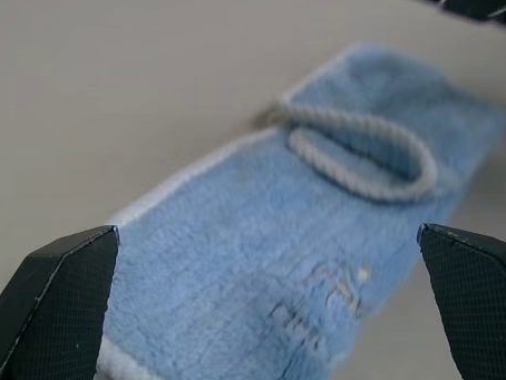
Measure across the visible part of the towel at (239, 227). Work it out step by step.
Real span ~ 11.0 cm
Endpoints: (168, 179), (368, 316)
Span in pixels = sqrt((368 - 168)**2 + (316 - 179)**2) = 242 px
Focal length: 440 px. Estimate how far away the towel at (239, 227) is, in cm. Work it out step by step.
Depth = focal length * real span / span in pixels = 440 * 11.0 / 242 = 20.0 cm
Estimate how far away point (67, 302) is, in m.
0.074
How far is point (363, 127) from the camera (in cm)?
24.8
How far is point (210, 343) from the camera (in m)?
0.149
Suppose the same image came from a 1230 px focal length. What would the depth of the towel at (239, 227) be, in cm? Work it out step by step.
Depth = focal length * real span / span in pixels = 1230 * 11.0 / 242 = 55.9 cm
